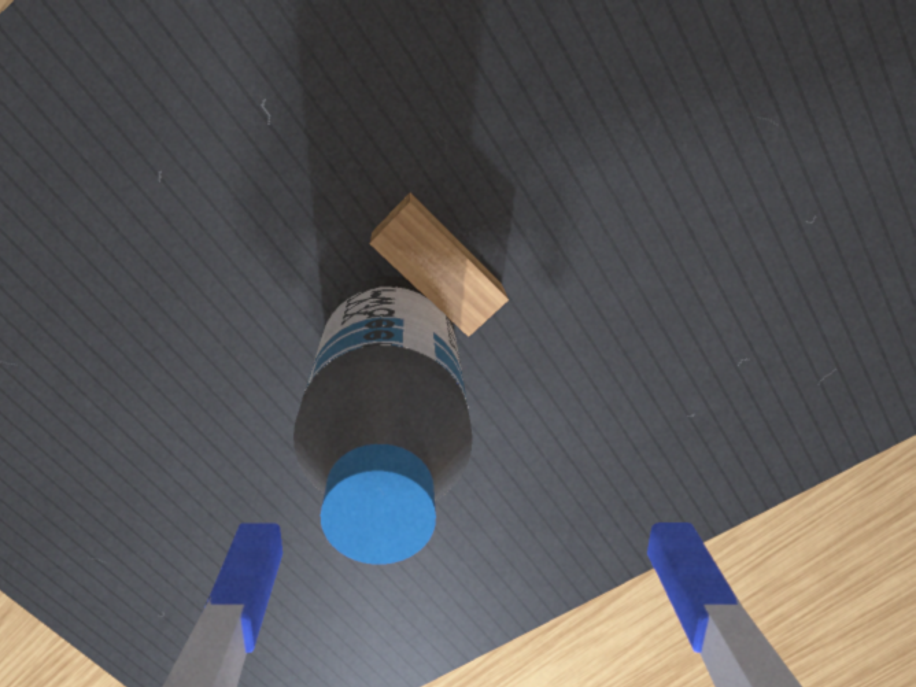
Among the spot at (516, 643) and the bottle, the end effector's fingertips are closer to the bottle.
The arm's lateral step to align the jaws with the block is five millimetres to the left.
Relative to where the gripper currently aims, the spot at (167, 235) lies one hundred thirteen millimetres to the left and forty-eight millimetres up.
